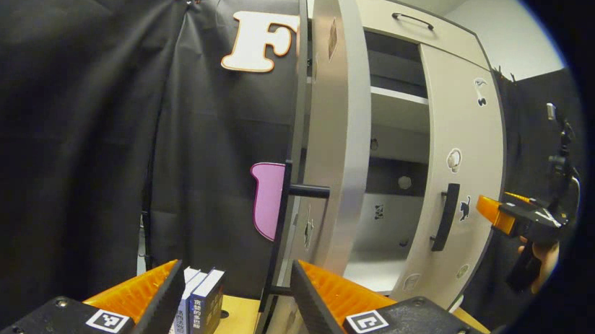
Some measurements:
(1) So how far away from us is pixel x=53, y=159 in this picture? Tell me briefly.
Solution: The camera sees pixel x=53, y=159 at a depth of 249 mm.
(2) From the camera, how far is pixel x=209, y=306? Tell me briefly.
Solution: The camera sees pixel x=209, y=306 at a depth of 427 mm.
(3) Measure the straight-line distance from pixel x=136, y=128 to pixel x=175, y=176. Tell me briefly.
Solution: Taking depth into account, pixel x=136, y=128 and pixel x=175, y=176 are 211 mm apart.
